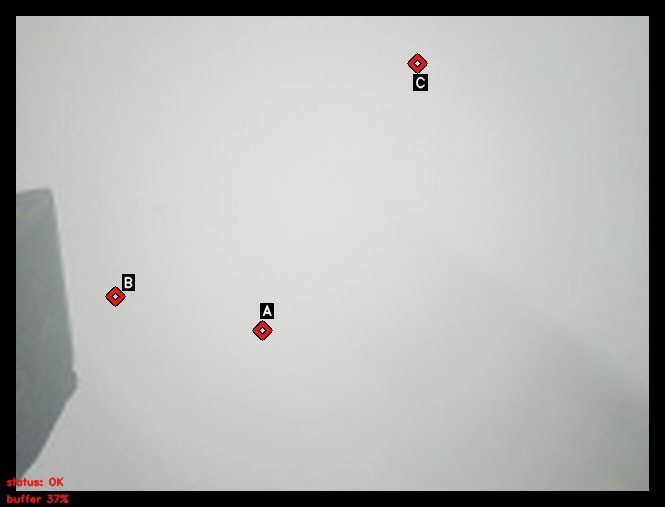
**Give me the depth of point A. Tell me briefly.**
16.1 centimeters or so.

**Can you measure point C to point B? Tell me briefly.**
It comes to 8.4 centimeters.

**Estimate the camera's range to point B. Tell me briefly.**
About 17.8 centimeters from the camera.

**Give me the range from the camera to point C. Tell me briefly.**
18.3 centimeters or so.

